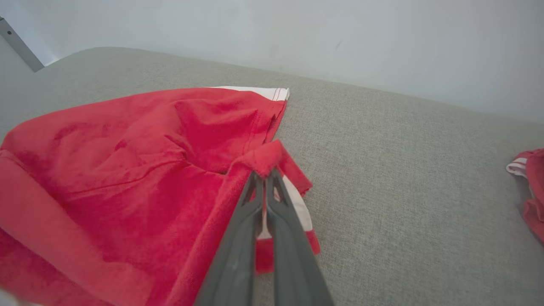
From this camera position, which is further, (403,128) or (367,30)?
(367,30)

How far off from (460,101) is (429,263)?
39.8cm

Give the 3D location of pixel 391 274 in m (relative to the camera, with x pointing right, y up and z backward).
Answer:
(0.083, -0.073, -0.143)

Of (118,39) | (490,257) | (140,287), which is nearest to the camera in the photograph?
(140,287)

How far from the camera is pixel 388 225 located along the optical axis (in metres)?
0.163

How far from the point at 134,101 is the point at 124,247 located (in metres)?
0.175

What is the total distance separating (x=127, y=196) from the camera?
0.153 meters

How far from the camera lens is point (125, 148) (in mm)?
175

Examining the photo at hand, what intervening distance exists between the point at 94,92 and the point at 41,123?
138mm

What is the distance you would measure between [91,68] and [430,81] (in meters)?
0.642

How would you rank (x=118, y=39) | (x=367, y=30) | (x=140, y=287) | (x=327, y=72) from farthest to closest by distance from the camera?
(x=118, y=39) → (x=327, y=72) → (x=367, y=30) → (x=140, y=287)

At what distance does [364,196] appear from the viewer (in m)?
0.179

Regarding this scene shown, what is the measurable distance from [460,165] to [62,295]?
0.333 meters

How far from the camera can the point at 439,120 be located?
248mm

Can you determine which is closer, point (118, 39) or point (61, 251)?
point (61, 251)

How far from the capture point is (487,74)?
340 millimetres

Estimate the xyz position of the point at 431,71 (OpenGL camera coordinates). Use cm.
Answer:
(28.9, 17.9, -37.2)

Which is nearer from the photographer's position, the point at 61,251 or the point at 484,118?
the point at 61,251

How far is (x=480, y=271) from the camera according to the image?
0.458ft

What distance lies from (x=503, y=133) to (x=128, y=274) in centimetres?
38.4

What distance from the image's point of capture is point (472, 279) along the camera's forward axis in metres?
0.137

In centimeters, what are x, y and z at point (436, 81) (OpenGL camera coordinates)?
(30.6, 16.4, -38.0)

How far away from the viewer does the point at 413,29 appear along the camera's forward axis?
1.112 ft
